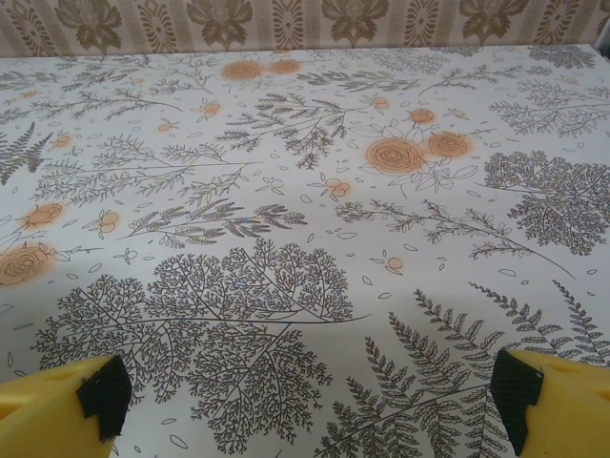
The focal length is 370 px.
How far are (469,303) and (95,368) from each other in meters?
0.165

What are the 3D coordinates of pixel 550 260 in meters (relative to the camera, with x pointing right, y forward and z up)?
(0.132, 0.201, -0.017)

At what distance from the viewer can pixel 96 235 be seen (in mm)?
223

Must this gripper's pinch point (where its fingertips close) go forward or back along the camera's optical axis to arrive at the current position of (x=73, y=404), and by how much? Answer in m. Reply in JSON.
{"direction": "back", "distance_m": 0.021}

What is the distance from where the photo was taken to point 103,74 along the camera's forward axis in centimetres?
35.5

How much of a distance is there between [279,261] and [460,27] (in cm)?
33.7

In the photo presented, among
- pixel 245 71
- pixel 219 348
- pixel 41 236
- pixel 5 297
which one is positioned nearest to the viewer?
pixel 219 348

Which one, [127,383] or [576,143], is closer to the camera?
[127,383]

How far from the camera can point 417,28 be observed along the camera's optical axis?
0.385 m

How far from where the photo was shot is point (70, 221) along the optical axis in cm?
23.1

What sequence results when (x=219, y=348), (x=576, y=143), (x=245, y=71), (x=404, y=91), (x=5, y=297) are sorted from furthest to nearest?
(x=245, y=71), (x=404, y=91), (x=576, y=143), (x=5, y=297), (x=219, y=348)

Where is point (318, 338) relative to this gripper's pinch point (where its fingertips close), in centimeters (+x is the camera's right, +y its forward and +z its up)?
(0.4, 8.3, -1.6)

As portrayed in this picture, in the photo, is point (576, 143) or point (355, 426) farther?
point (576, 143)

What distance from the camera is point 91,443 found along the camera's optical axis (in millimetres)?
79

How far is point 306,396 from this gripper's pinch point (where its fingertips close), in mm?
76

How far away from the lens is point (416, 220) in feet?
0.732

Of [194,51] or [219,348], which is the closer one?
[219,348]

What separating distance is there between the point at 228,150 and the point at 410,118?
14.3 centimetres

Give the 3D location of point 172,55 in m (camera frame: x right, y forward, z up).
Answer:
(-0.138, 0.377, 0.176)

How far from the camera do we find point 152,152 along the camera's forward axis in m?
0.275

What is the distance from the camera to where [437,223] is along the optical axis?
221mm

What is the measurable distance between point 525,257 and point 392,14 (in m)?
0.293

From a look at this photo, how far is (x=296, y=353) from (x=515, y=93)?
0.935ft

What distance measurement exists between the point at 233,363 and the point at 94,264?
10.3cm

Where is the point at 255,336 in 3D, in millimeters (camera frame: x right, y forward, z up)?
(-25, 178, -52)

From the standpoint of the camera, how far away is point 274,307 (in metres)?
0.188

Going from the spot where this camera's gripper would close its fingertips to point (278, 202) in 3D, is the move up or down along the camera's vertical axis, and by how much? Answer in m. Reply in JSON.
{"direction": "up", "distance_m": 0.052}
